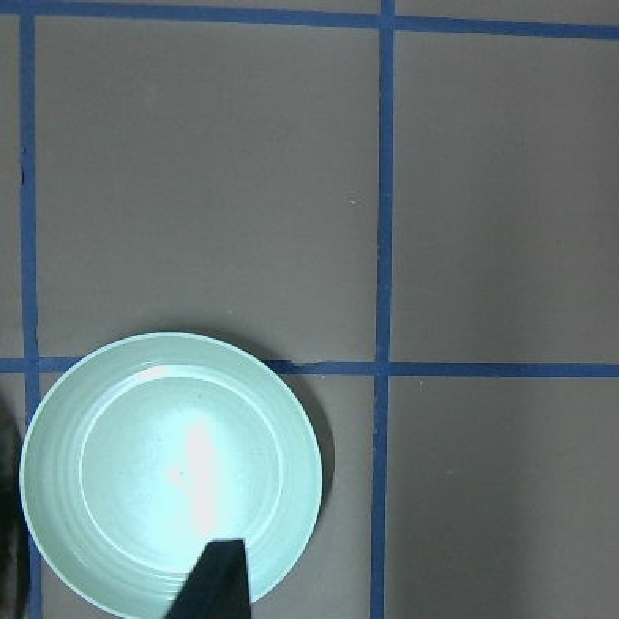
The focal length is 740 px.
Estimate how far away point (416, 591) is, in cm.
52.8
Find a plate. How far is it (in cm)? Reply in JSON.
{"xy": [169, 446], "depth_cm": 50.3}
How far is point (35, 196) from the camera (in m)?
0.49
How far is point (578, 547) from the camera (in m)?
0.53
